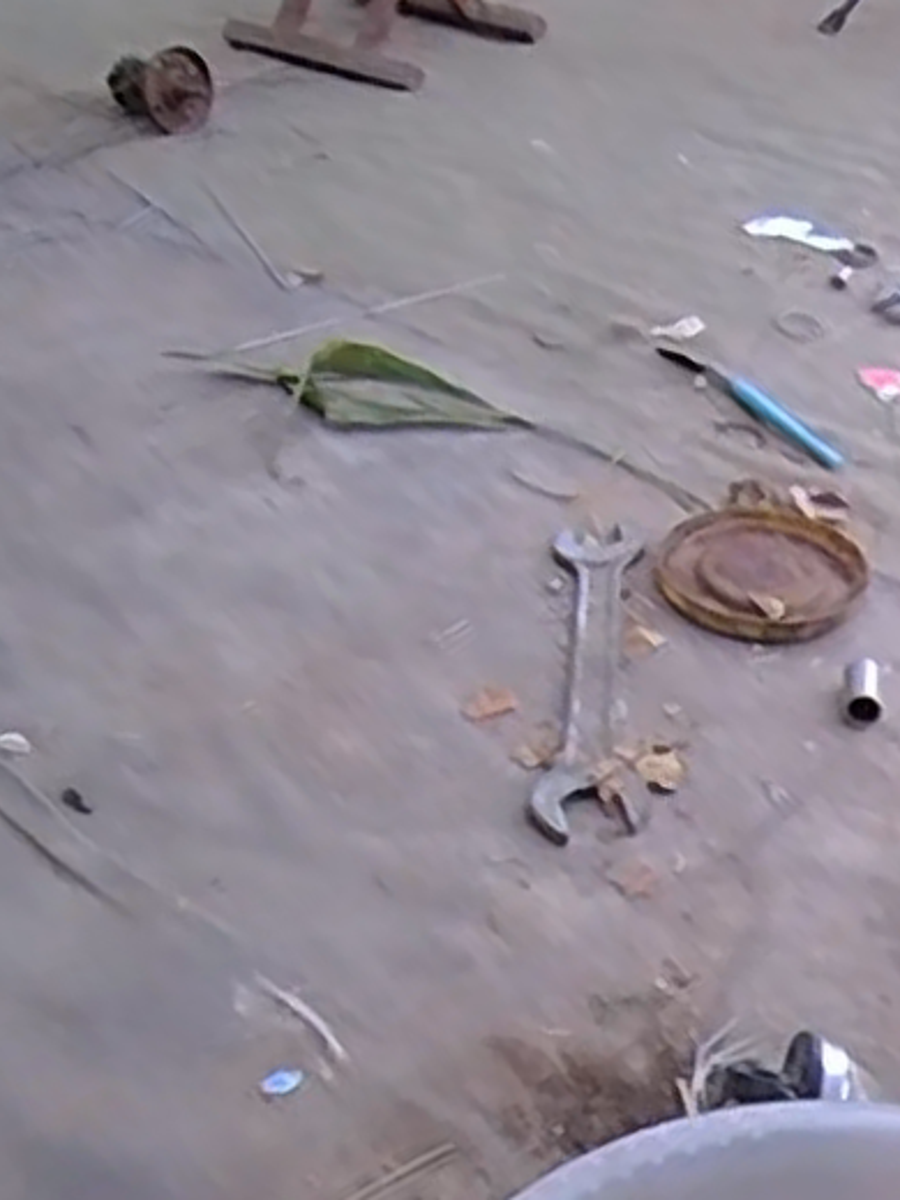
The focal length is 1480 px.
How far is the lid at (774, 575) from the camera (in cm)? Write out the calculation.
Edges: (653, 565), (868, 584)
Real size across the view ≈ 13.4 cm
Size in pixels = sqrt((868 - 653)^2 + (584 - 565)^2) = 216 px
Depth = focal length * real size / size in pixels = 1480 * 13.4 / 216 = 91.8 cm
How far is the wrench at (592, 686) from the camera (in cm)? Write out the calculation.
Edges: (594, 533), (567, 842)
Real size across the view ≈ 17.9 cm
Size in pixels = sqrt((594 - 567)^2 + (842 - 533)^2) = 310 px
Depth = focal length * real size / size in pixels = 1480 * 17.9 / 310 = 85.5 cm
